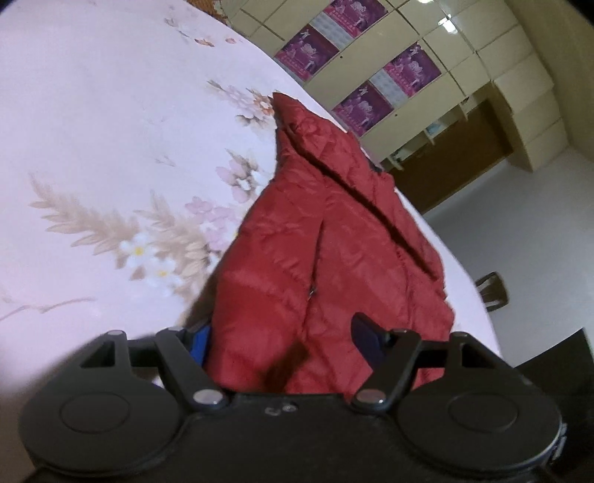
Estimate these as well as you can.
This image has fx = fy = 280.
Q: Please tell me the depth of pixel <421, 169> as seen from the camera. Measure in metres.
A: It's roughly 3.038m from the lens.
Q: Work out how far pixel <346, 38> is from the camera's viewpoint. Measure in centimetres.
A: Close to 187.3cm.
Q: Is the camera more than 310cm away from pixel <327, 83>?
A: no
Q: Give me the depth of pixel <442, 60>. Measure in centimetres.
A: Around 179.5cm.
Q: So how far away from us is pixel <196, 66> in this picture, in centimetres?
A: About 31.5cm.
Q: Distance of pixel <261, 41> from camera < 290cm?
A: yes
